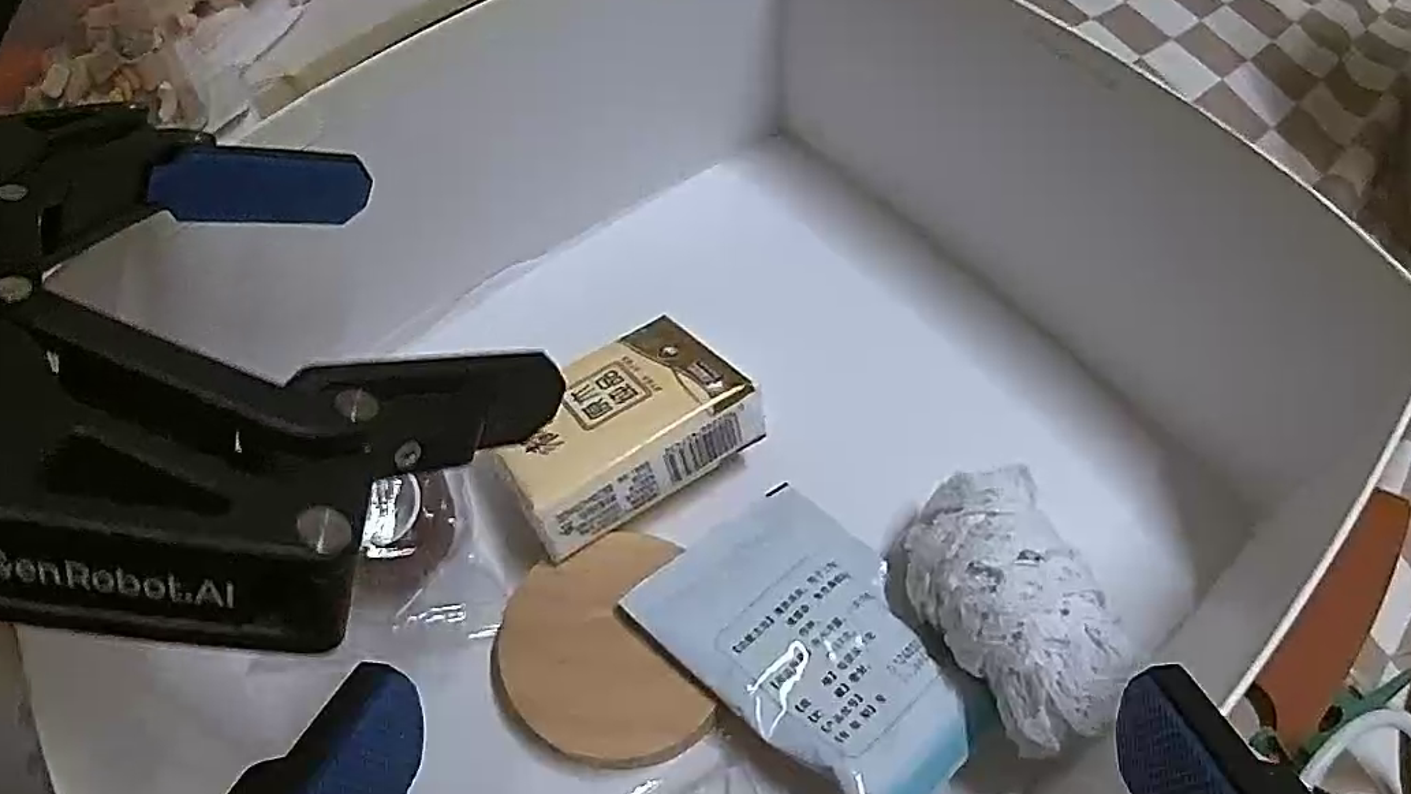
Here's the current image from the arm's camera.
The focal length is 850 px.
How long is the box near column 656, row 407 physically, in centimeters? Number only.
7.5
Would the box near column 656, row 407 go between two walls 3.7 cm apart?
No.
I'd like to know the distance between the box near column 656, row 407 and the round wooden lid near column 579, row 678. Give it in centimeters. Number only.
8.2
